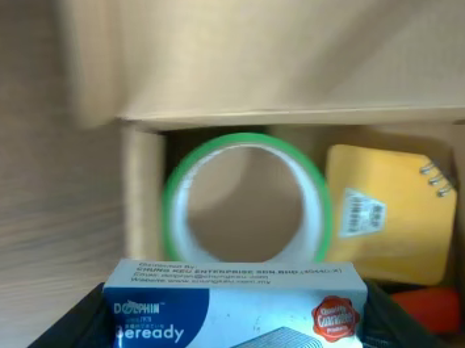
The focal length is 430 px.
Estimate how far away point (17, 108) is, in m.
0.27
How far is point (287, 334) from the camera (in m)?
0.08
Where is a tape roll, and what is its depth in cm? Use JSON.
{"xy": [306, 248], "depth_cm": 23.3}
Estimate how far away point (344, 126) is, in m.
0.27
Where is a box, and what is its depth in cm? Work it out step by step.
Pixel: (244, 323)
Opposite edges: (116, 323), (360, 323)
Apparent size = 360 - 116 = 244 px
True size ≈ 4.7 cm
Distance = focal length × true size / apparent size = 430 × 4.7 / 244 = 8.3 cm
